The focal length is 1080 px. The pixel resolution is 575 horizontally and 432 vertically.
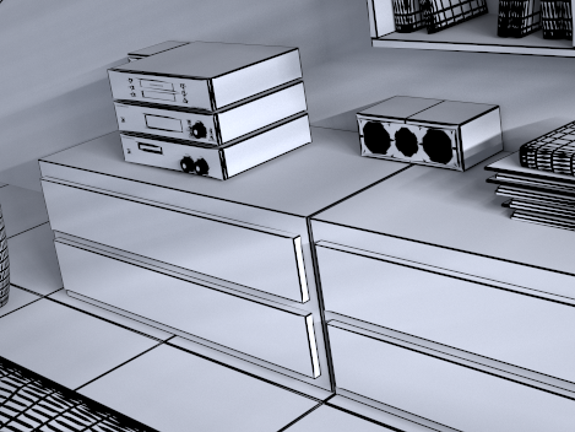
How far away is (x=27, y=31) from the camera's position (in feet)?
13.5

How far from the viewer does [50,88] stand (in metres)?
4.13

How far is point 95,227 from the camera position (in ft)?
10.2

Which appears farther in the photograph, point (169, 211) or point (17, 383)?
point (169, 211)

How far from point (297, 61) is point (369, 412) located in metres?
0.95

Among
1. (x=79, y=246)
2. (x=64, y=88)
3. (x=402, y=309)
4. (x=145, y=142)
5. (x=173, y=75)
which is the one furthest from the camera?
(x=64, y=88)

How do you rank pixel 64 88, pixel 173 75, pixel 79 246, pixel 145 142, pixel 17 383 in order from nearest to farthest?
pixel 17 383
pixel 173 75
pixel 145 142
pixel 79 246
pixel 64 88

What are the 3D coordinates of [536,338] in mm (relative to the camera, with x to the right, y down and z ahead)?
(471, 229, 2070)

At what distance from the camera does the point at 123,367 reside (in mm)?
2894

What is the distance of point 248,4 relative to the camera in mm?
3170

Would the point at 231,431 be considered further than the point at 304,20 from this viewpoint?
No

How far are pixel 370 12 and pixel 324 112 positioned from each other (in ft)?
2.18

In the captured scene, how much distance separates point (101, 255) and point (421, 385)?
3.79 ft

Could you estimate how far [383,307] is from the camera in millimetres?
2344

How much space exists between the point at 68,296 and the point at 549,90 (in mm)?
1655

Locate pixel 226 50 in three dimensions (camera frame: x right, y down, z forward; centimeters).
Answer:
(-17, -46, 297)

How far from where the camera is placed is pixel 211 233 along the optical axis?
2700mm

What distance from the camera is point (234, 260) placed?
2671mm

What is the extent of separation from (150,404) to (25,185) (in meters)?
2.08

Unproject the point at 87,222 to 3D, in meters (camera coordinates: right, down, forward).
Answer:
(-0.57, 0.02, 3.11)

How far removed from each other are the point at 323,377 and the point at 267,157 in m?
0.61

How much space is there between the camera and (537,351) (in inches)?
81.9

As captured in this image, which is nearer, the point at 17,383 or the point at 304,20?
the point at 17,383
